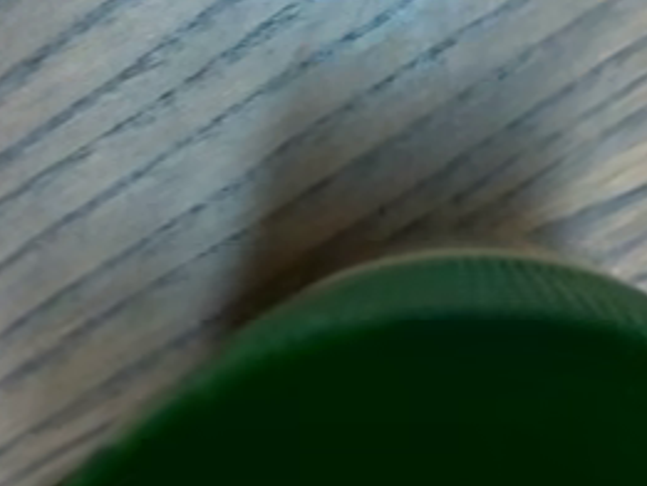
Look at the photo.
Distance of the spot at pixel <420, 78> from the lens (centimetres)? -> 12.7 cm
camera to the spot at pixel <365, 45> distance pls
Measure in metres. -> 0.127 m
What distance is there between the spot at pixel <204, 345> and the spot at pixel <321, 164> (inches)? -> 1.4 in
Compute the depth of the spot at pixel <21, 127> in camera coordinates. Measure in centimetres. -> 13.2 cm
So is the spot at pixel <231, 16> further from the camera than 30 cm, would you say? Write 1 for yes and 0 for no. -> 0
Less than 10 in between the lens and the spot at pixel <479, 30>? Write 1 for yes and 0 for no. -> 1
